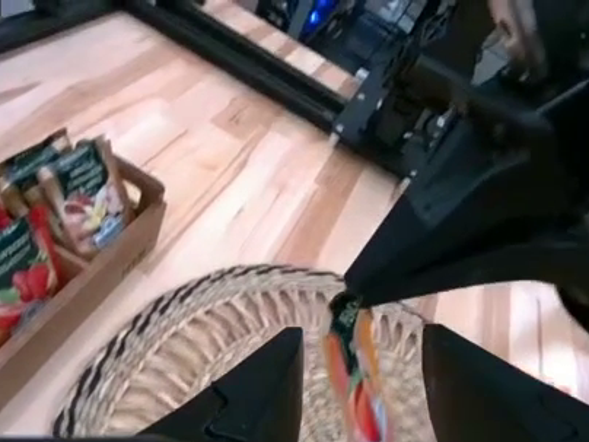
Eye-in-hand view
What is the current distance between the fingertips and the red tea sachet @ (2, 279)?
22.9 centimetres.
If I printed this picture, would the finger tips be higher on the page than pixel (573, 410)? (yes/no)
Yes.
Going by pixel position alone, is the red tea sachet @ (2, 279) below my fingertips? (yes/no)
No.
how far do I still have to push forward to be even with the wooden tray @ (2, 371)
11.3 centimetres.
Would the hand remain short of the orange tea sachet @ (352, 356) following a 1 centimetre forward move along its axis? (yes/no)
Yes.
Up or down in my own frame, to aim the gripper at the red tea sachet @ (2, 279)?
Down.
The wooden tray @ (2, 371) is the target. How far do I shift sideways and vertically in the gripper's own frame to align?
17.8 centimetres to the left, 7.8 centimetres down.
